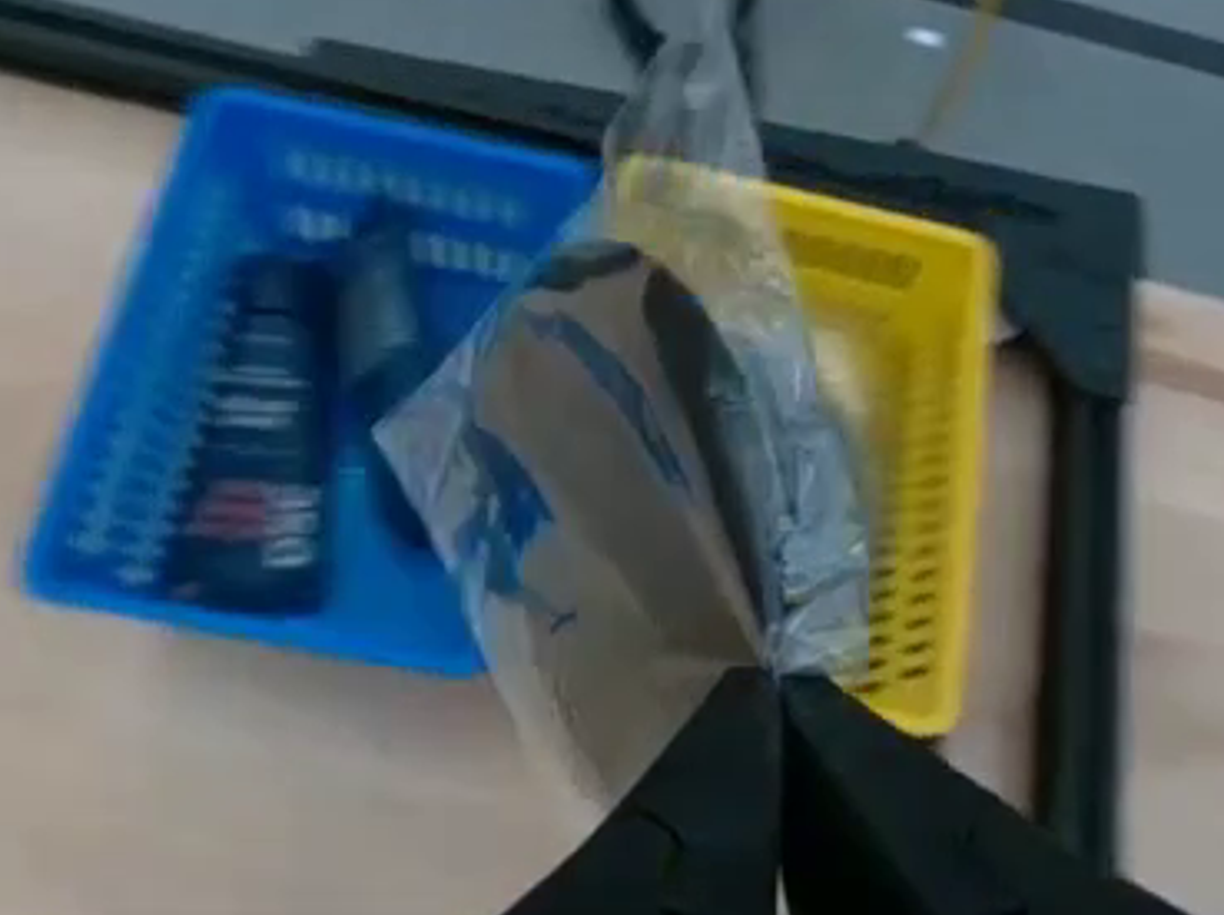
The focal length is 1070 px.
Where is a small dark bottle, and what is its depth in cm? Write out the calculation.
Pixel: (247, 548)
Opposite edges: (198, 432), (330, 436)
Apparent size = √((330 - 198)² + (436 - 432)²) = 132 px
Real size ≈ 3.7 cm
Distance from the camera = focal length × real size / apparent size = 1070 × 3.7 / 132 = 30.0 cm
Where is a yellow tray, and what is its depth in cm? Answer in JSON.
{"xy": [897, 273], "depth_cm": 33.7}
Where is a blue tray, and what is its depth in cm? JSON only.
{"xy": [283, 160], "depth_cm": 31.9}
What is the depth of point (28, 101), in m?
0.36
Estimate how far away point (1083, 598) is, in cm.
33.3
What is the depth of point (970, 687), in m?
0.33
